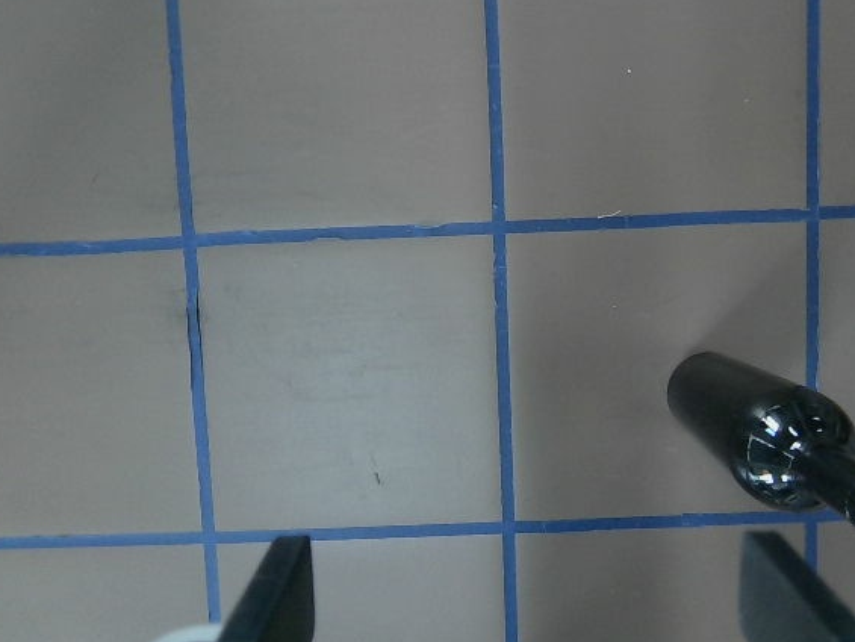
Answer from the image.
Q1. Would the gripper still be short of the bottle after advancing 4 inches in the direction it points? Return JSON.
A1. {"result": true}

Q2. Am I to the right of the bottle, meaning I should slide left? Return JSON.
A2. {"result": false}

